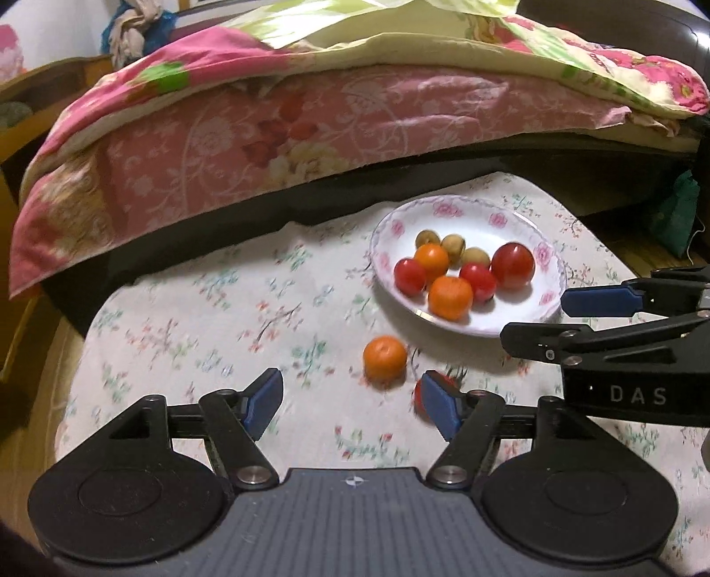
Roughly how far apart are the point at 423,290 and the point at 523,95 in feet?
1.099

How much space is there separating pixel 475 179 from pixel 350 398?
33.2 cm

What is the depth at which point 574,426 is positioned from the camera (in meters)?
0.073

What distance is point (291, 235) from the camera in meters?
0.342

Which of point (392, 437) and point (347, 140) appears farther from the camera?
point (347, 140)

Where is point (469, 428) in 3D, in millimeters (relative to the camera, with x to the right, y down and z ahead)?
(29, 34, 80)

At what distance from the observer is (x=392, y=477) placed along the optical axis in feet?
0.201

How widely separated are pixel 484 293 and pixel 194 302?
0.263 m

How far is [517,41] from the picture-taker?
20.06 inches

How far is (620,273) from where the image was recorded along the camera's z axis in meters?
0.301

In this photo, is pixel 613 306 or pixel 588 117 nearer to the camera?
pixel 613 306

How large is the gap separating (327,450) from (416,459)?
2.30 inches

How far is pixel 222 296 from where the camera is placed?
0.296 m

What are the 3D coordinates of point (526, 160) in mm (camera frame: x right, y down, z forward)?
(253, -213, 425)

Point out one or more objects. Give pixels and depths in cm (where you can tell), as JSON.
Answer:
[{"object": "white flowered plate", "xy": [550, 298], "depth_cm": 25.0}, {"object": "small red tomato", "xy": [417, 395]}, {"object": "floral cloth", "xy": [200, 320], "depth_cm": 28.0}, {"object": "big tomato", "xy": [513, 265], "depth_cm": 26.4}]

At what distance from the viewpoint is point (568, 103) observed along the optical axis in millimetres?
375

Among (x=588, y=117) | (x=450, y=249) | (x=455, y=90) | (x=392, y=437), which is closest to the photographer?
(x=392, y=437)

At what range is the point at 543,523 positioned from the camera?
4.1cm
